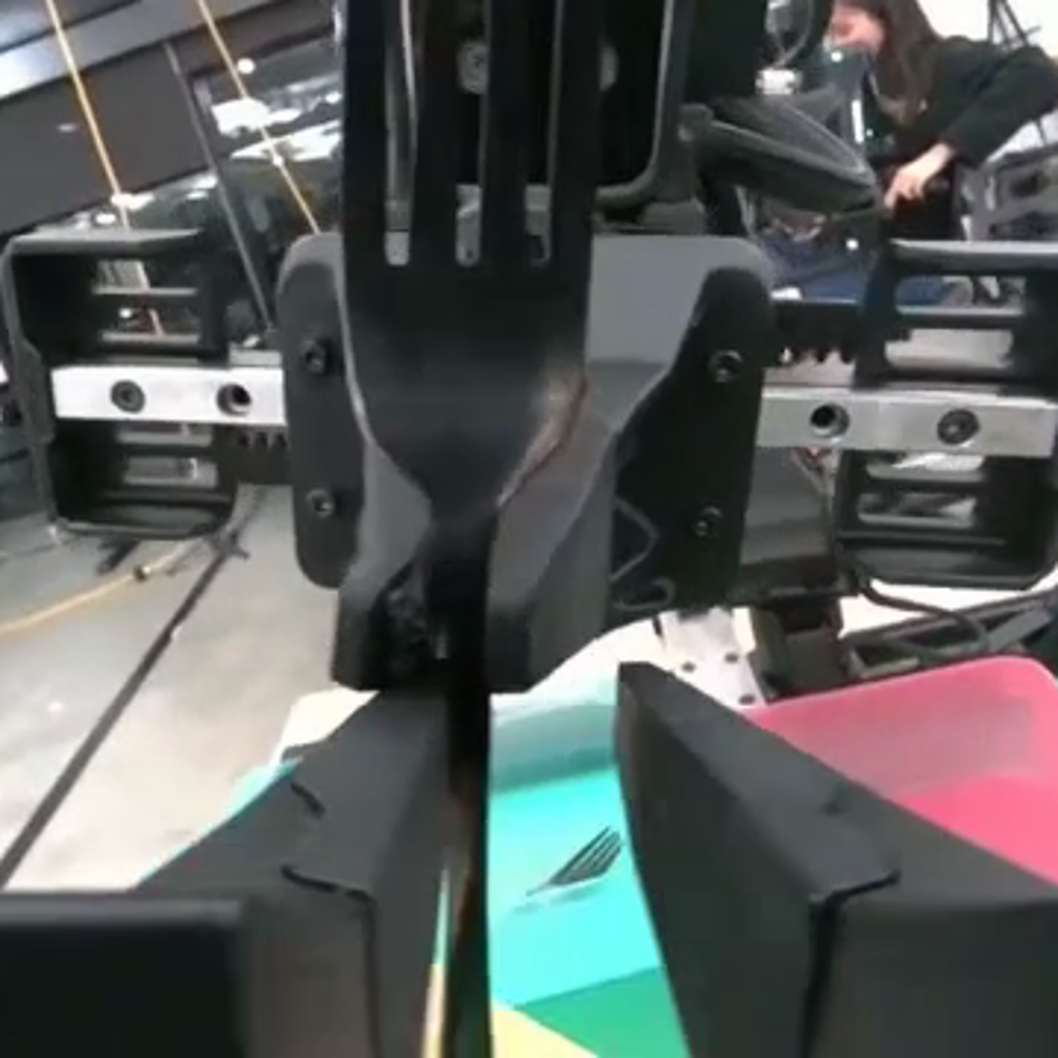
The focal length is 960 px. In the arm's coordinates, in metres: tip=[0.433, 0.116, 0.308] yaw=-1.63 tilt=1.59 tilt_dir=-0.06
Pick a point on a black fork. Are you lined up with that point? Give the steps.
Black fork: pixel (462, 351)
Spot straight below the gripper: (529, 704)
Error right in the image: about 0.003 m
Error up in the image: about 0.010 m
Image right, in the arm's axes = (cos(yaw), sin(yaw)) = (cos(-1.63), sin(-1.63)) = (-0.059, -0.998)
Image up, in the arm's axes = (-sin(yaw), cos(yaw)) = (0.998, -0.059)
Move = error right * image right + error up * image up = 0.003 * (-0.059, -0.998) + 0.010 * (0.998, -0.059) = (0.010, -0.004) m
New position = tip + move = (0.433, 0.116) + (0.010, -0.004) = (0.443, 0.112) m
Distance to move = sqrt(0.010^2 + (-0.004)^2) = 0.011 m
Lined up (within 0.02 m)? 0.011 < 0.02, so yes
